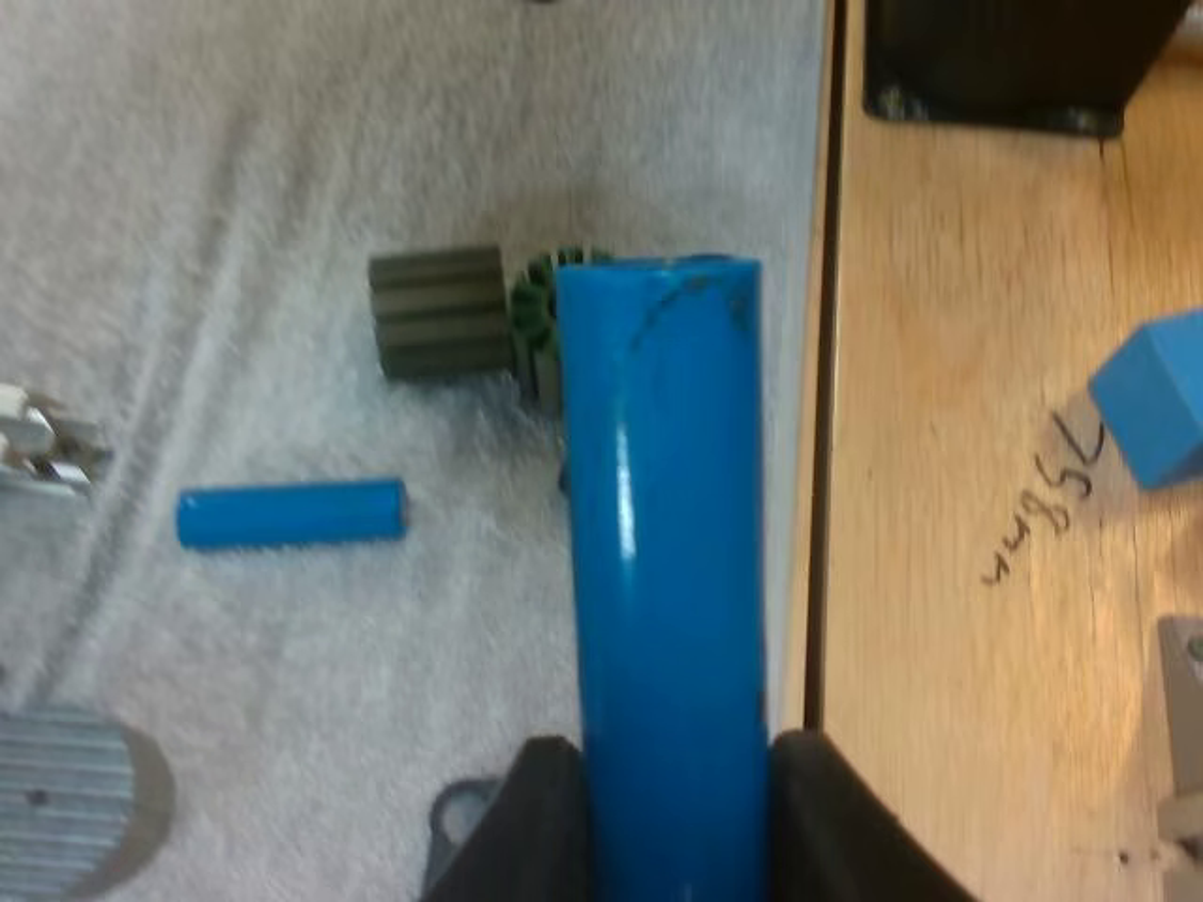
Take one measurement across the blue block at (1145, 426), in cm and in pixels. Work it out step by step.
True span ≈ 5.2 cm
Endpoints: (1145, 324), (1145, 487)
Span in pixels = 487 - 324 = 163 px
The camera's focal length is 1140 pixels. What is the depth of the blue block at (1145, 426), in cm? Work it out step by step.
Distance from the camera = focal length · true span / span in pixels = 1140 · 5.2 / 163 = 36.4 cm
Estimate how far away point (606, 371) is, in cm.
8.2
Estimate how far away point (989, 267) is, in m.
0.392
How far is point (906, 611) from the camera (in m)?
0.344
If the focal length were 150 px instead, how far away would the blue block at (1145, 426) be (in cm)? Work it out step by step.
Distance from the camera = focal length · true span / span in pixels = 150 · 5.2 / 163 = 4.8 cm
